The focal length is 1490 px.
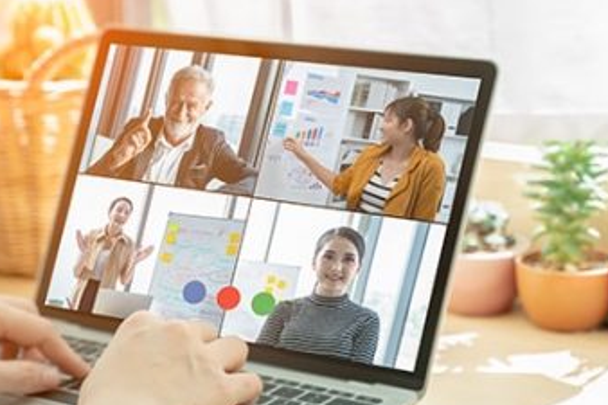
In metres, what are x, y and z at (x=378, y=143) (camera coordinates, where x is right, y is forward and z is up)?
(0.06, 1.23, 0.05)

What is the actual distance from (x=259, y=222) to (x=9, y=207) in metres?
0.36

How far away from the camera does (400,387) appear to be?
118 cm

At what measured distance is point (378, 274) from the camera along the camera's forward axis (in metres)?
1.20

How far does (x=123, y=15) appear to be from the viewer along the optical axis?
1.66 meters

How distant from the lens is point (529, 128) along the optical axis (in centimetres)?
140

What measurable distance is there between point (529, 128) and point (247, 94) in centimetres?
28

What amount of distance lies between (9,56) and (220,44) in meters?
0.33

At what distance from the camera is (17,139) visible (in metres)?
1.48

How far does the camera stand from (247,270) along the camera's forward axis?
48.9 inches

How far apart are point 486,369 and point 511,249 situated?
19 centimetres

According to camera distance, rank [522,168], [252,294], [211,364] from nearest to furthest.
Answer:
[211,364] < [252,294] < [522,168]

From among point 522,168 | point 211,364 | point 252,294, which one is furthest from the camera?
point 522,168

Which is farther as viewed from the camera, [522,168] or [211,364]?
[522,168]

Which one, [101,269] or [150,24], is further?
[150,24]

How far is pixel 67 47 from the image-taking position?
1.46 metres

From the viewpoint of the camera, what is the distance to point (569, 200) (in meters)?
1.38

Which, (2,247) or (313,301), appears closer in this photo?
(313,301)

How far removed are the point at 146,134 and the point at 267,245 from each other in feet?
0.54

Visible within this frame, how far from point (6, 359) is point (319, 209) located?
28cm

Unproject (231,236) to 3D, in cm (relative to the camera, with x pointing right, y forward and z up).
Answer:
(-6, 126, -3)

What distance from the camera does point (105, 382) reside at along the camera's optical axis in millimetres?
995

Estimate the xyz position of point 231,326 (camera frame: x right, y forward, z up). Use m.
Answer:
(-0.06, 1.24, -0.10)
